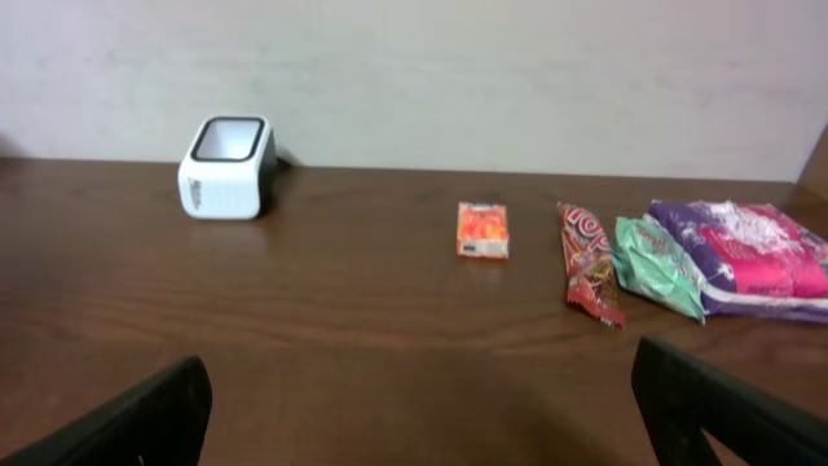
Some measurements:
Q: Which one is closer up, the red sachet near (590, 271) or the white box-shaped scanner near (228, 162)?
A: the red sachet
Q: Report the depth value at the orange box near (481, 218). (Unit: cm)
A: ~44.2cm
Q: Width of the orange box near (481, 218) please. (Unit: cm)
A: ~5.0cm
